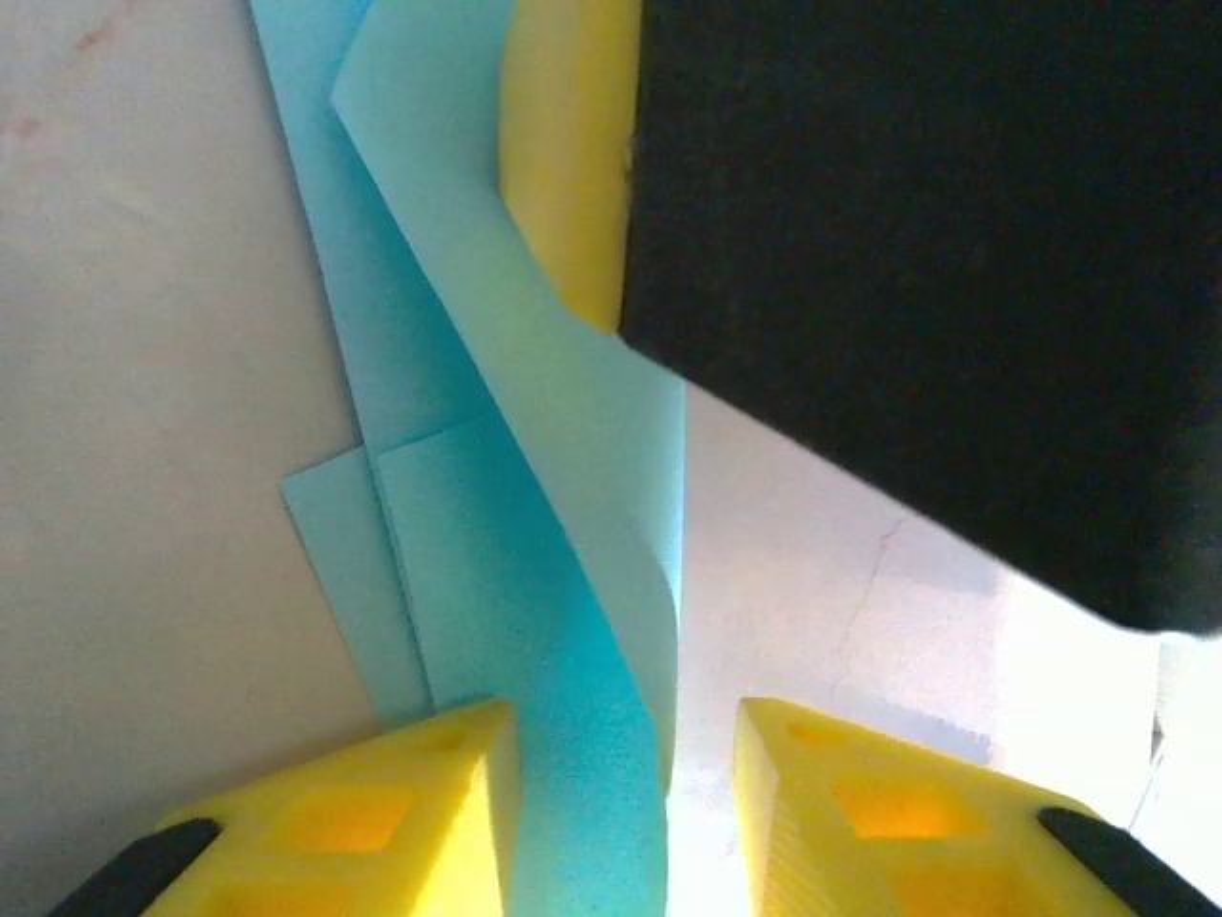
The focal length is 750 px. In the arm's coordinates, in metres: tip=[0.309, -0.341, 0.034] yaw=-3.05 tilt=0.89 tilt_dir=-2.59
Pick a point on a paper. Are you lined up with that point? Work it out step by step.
Paper: pixel (478, 554)
Going straight down, the gripper lands at: (579, 718)
Offset right in the picture ≈ -0.012 m
Offset up in the picture ≈ 0.023 m
Picture right, in the arm's axes = (cos(yaw), sin(yaw)) = (cos(-3.05), sin(-3.05)) = (-0.996, -0.091)
Picture up, in the arm's axes = (-sin(yaw), cos(yaw)) = (0.091, -0.996)
Move = offset right × picture right + offset up × picture up = -0.012 × (-0.996, -0.091) + 0.023 × (0.091, -0.996) = (0.014, -0.022) m
New position = tip + move = (0.309, -0.341) + (0.014, -0.022) = (0.323, -0.363) m
Distance to move = √(0.014² + (-0.022)²) = 0.026 m
Lined up (within 0.02 m)? 0.026 ≥ 0.02, so no
